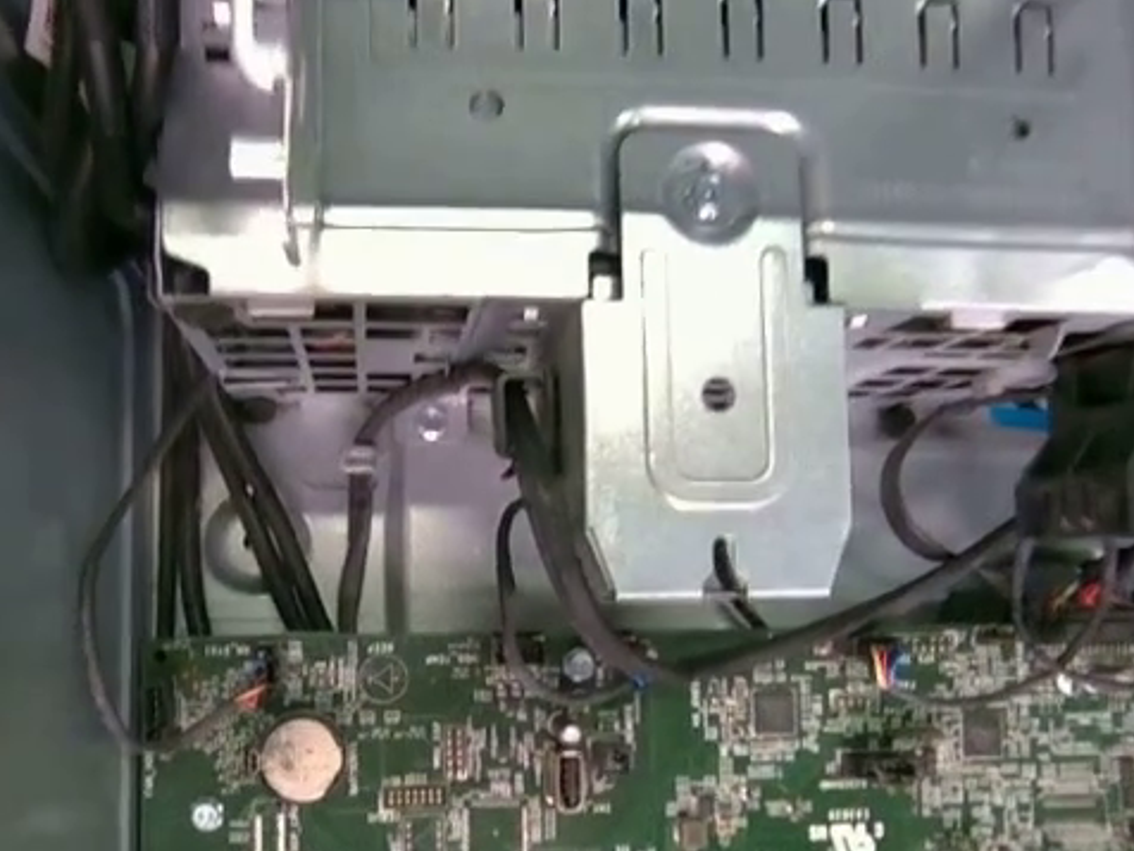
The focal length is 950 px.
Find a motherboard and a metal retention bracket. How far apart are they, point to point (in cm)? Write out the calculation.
Motherboard: pixel (789, 835), depth ≈ 25.2 cm
Metal retention bracket: pixel (711, 413), depth ≈ 17.0 cm
Offset in the image plane ≈ 11.1 cm
Depth offset = 25.2 - 17.0 = 8.2 cm
Distance = √(offset in the image plane² + depth offset²) = √(11.1² + 8.2²) = 13.8 cm
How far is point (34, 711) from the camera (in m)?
0.170
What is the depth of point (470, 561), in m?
0.263
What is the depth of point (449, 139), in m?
0.169
